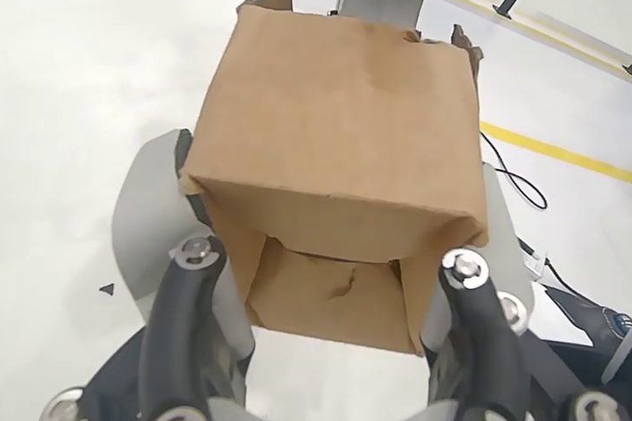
Prompt: will need to grip the brown carton, how wide is it
Response: Around 0.08 meters

